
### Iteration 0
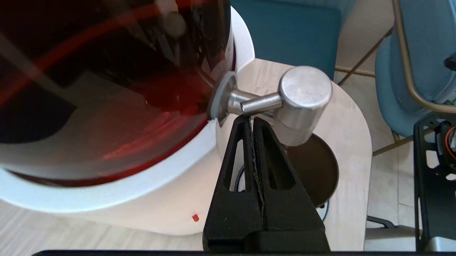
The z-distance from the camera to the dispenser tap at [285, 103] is 109 mm.

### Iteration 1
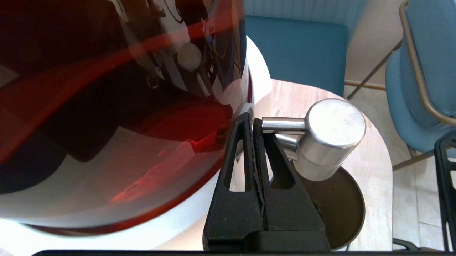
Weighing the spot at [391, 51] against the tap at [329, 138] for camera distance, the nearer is the tap at [329, 138].
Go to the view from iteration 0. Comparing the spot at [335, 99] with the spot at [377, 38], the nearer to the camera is the spot at [335, 99].
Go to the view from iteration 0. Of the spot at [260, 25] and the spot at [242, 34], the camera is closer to the spot at [242, 34].
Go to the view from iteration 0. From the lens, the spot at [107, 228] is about 348 mm away.
